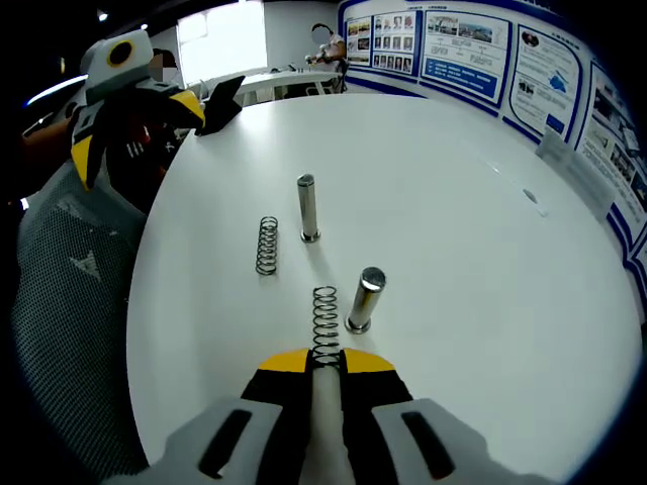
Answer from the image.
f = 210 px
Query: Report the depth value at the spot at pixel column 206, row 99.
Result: Relative to the camera, the spot at pixel column 206, row 99 sits at a depth of 2723 mm.
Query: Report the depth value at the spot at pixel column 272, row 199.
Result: Relative to the camera, the spot at pixel column 272, row 199 sits at a depth of 215 mm.
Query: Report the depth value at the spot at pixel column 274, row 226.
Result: Relative to the camera, the spot at pixel column 274, row 226 sits at a depth of 184 mm.
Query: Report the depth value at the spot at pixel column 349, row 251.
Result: Relative to the camera, the spot at pixel column 349, row 251 sits at a depth of 171 mm.
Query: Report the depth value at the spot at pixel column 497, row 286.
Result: Relative to the camera, the spot at pixel column 497, row 286 sits at a depth of 144 mm.
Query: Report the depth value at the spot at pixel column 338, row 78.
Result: Relative to the camera, the spot at pixel column 338, row 78 sits at a depth of 1851 mm.
